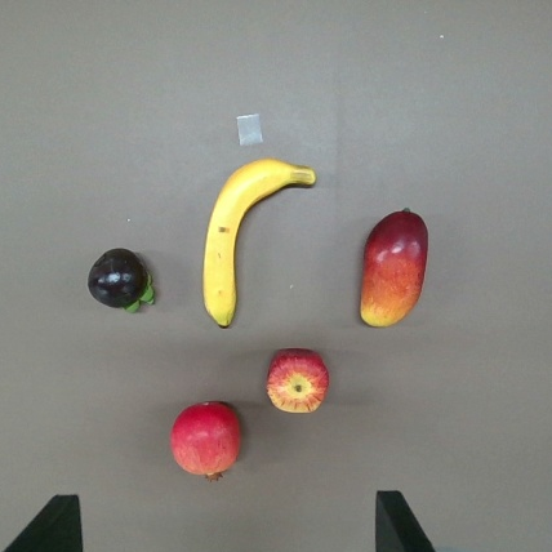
So is the apple located at (298, 373) left of the fingers, or right of them?
right
Are my fingertips within 8 inches of the banana located at (261, 177)? Reply YES or NO.
NO
How close are the fingertips to the small tape square located at (249, 125), distance-wise (inches)? A rough figure will do.
18
In the direction the fingers point, how far is the apple located at (298, 373) ahead of the jaws (inches)? A rough figure will do.
14
